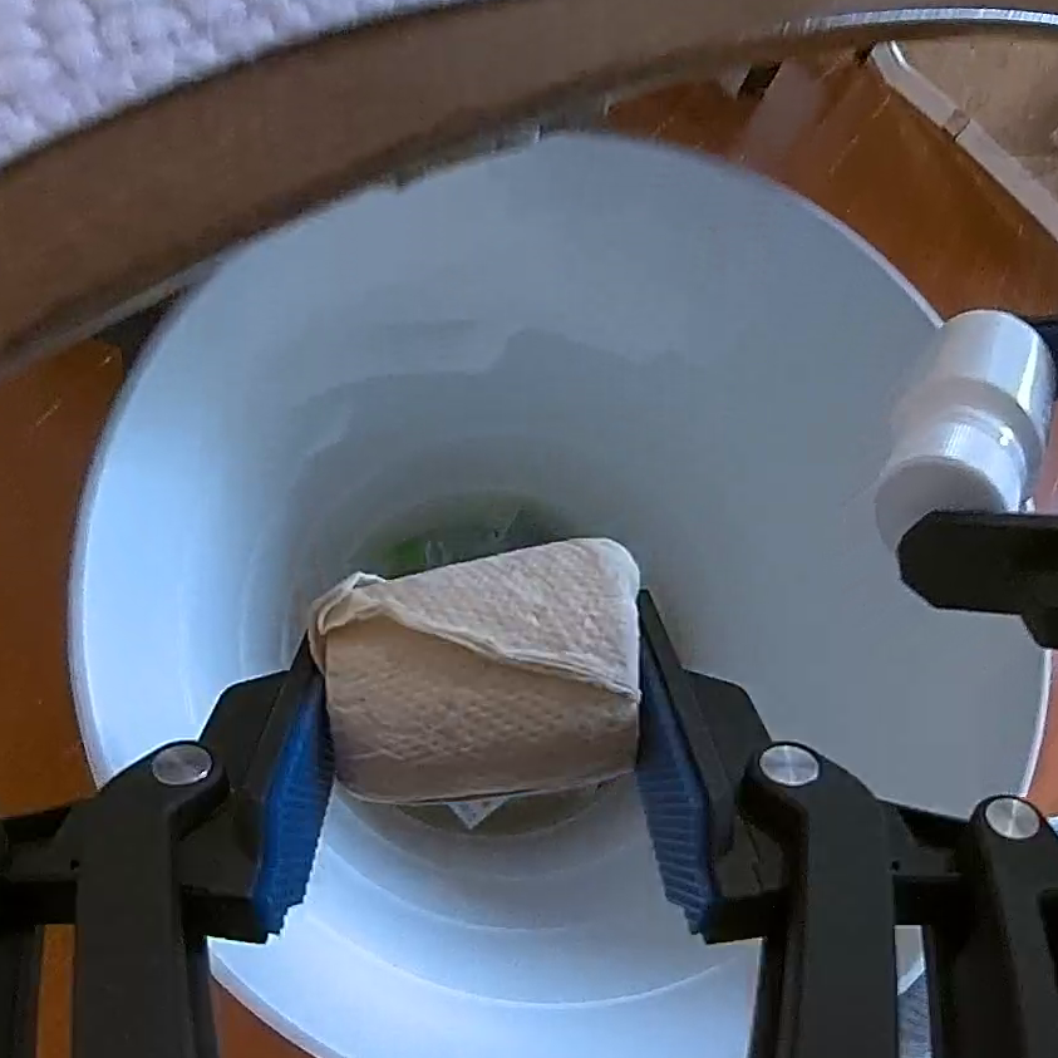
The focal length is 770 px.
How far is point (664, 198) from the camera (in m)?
0.227
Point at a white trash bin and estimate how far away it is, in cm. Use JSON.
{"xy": [900, 662], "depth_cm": 23.4}
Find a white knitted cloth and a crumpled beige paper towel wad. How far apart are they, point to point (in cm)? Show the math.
White knitted cloth: pixel (9, 21), depth ≈ 9.9 cm
Crumpled beige paper towel wad: pixel (486, 662), depth ≈ 8.5 cm
Difference in the image plane ≈ 12.6 cm
Depth difference = 9.9 - 8.5 = 1.4 cm
Total distance = sqrt(difference in the image plane^2 + depth difference^2) = sqrt(12.6^2 + 1.4^2) = 12.7 cm
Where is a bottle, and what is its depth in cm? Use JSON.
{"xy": [968, 423], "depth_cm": 9.9}
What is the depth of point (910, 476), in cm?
10.1
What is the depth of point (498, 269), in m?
0.245
